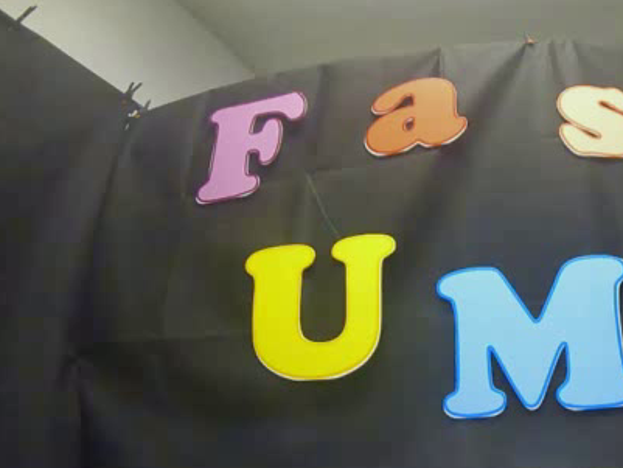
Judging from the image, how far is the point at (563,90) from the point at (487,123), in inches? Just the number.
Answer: 7.6
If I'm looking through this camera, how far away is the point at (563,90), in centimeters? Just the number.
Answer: 99.3
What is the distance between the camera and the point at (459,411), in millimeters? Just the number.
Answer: 778
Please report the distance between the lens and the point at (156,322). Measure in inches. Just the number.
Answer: 42.5
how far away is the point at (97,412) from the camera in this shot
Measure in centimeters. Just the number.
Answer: 103.2
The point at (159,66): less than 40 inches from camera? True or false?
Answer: false
